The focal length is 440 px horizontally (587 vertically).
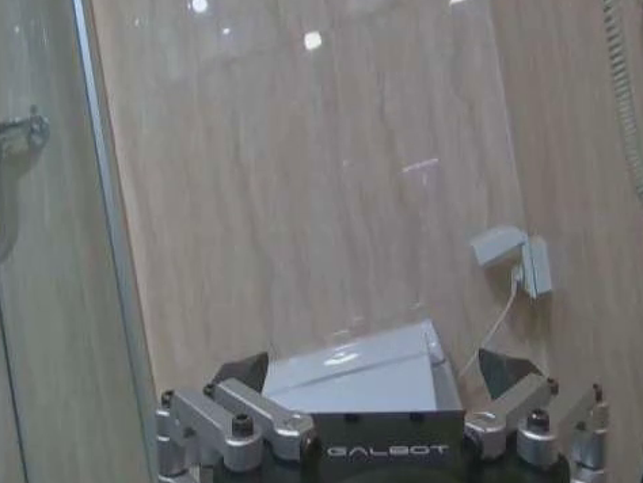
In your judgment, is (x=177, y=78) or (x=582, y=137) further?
(x=177, y=78)

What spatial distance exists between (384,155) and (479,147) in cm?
22.8

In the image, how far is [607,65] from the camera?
1.729 feet

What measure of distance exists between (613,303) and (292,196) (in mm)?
742

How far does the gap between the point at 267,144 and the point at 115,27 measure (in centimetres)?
51.5

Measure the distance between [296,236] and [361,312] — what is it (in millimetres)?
219

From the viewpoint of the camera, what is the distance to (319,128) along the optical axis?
1124 millimetres

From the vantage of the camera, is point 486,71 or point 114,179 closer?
point 486,71

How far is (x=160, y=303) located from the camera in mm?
1195

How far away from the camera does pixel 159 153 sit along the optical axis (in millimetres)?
1219

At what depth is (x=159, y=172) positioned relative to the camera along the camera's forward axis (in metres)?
1.217

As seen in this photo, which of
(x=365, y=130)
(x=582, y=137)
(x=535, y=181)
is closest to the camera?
(x=582, y=137)

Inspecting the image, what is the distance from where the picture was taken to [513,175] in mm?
989

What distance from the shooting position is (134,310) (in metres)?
1.211

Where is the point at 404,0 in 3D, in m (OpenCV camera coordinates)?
(0.209, -0.451, 1.078)

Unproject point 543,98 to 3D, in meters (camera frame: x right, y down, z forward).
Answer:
(0.410, -0.198, 0.778)

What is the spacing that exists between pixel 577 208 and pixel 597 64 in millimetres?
201

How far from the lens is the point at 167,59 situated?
4.020ft

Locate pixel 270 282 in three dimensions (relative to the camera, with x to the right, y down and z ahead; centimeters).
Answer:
(-12.6, 7.9, 113.6)

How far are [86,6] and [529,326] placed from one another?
51.81 inches

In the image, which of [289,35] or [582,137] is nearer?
[582,137]

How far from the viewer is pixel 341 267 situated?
1.095 metres

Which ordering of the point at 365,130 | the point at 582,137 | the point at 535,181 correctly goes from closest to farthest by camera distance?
the point at 582,137 → the point at 535,181 → the point at 365,130
